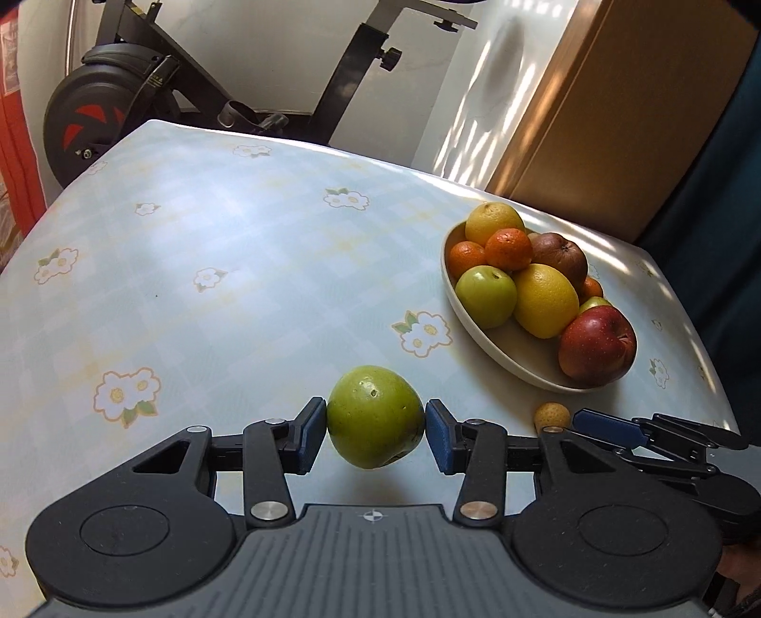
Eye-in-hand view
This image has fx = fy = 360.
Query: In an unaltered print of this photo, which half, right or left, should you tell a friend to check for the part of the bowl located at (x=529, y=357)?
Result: right
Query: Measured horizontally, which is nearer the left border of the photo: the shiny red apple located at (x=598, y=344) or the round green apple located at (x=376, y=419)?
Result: the round green apple
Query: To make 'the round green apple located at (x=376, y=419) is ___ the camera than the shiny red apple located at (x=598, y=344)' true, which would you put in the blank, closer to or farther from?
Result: closer to
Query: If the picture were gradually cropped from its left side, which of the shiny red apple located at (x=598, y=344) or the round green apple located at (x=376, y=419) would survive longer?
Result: the shiny red apple
